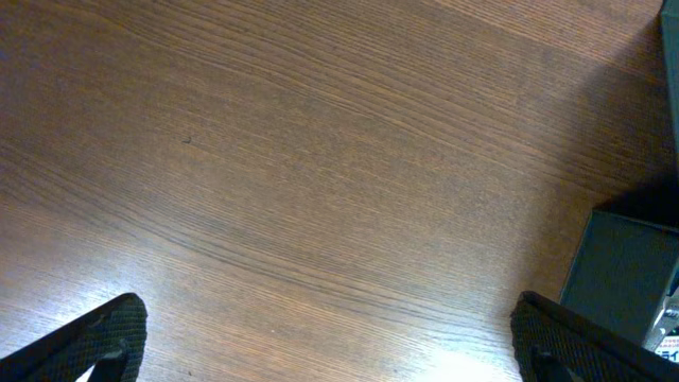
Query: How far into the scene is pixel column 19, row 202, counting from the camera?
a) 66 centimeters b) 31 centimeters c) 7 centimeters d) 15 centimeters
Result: b
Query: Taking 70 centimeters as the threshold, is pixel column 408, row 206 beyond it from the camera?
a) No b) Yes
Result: a
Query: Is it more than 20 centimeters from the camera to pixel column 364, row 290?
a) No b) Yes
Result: b
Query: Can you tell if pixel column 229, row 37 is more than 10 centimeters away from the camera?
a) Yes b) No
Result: a
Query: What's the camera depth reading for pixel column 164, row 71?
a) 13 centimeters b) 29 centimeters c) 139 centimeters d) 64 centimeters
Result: b
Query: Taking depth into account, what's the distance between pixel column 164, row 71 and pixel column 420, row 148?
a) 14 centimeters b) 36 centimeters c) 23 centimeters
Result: c
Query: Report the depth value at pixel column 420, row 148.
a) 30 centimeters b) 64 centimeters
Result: a
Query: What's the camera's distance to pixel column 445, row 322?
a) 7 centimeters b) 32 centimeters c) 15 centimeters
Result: b
